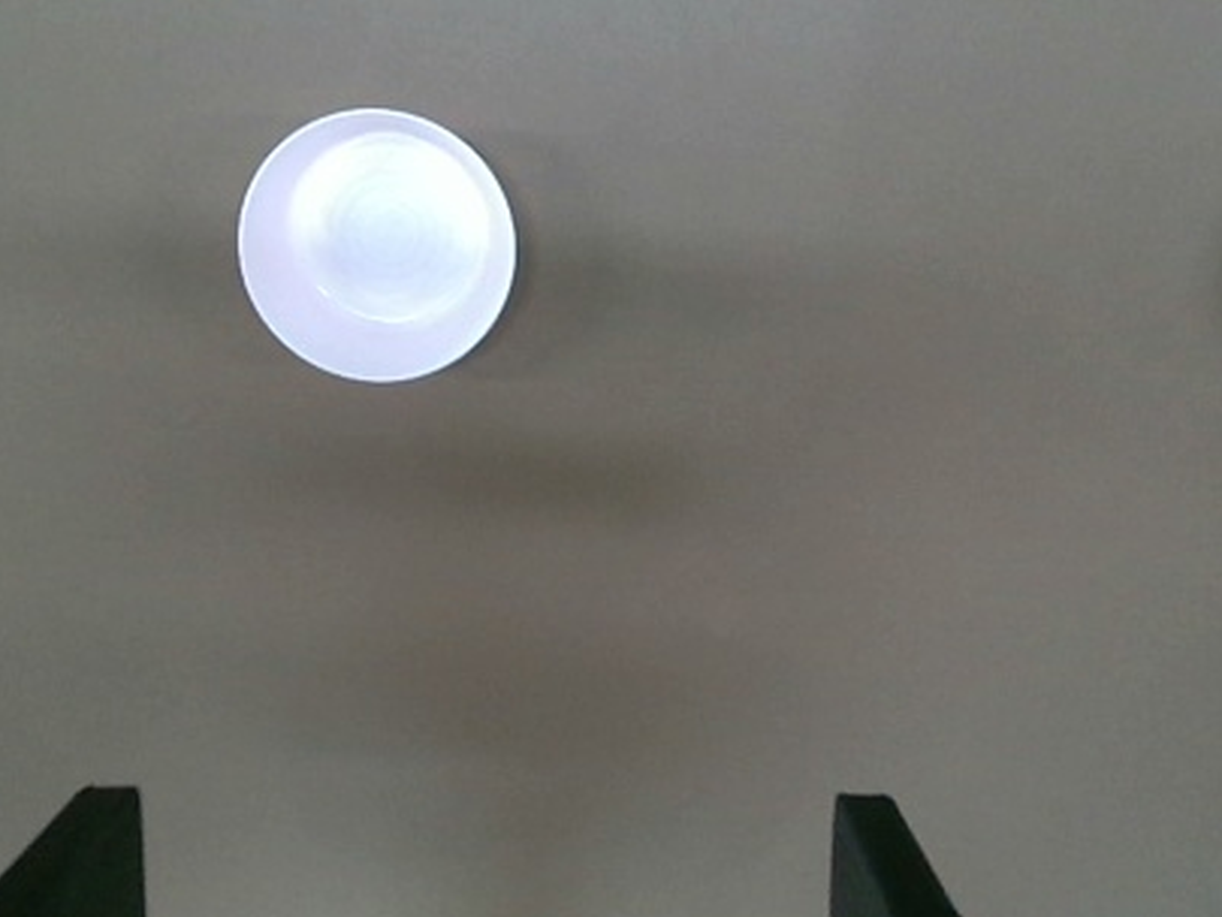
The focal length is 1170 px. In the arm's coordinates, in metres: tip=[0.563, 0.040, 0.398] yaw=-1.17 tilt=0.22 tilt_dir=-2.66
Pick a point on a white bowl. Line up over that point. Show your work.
White bowl: pixel (372, 230)
Where the gripper would land: (527, 238)
Error right in the image ≈ -0.073 m
Error up in the image ≈ 0.006 m
Image right, in the arm's axes = (cos(yaw), sin(yaw)) = (cos(-1.17), sin(-1.17)) = (0.390, -0.921)
Image up, in the arm's axes = (-sin(yaw), cos(yaw)) = (0.921, 0.390)
Move = error right * image right + error up * image up = -0.073 * (0.390, -0.921) + 0.006 * (0.921, 0.390) = (-0.023, 0.070) m
Goal = tip + move = (0.563, 0.040) + (-0.023, 0.070) = (0.540, 0.110) m
Distance to move = sqrt((-0.023)^2 + 0.070^2) = 0.074 m
Lined up before the move (within 0.02 m)? 0.074 >= 0.02, so no
